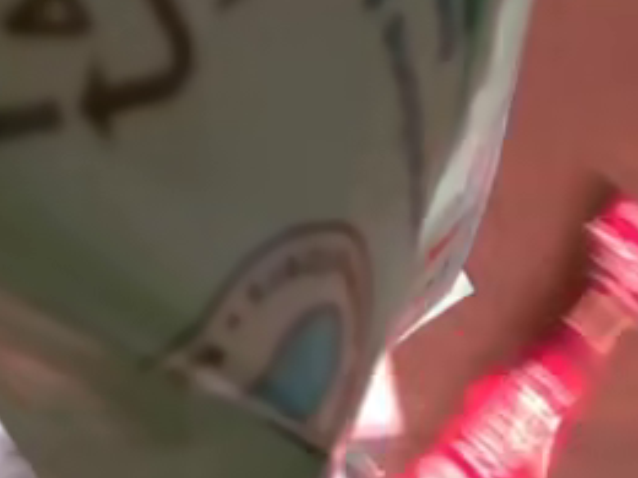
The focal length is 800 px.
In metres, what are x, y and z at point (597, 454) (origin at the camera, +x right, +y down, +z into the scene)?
(0.109, 0.085, 0.345)

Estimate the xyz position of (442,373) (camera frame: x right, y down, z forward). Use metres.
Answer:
(0.048, 0.054, 0.340)

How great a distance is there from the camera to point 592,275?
1.188ft

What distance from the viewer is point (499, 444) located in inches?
13.23

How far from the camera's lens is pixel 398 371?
0.336 m

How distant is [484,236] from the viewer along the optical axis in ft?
1.171

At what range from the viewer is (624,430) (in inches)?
13.75

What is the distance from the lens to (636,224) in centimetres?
37.0

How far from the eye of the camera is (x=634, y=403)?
353 mm

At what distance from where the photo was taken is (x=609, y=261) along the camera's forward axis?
36.5cm
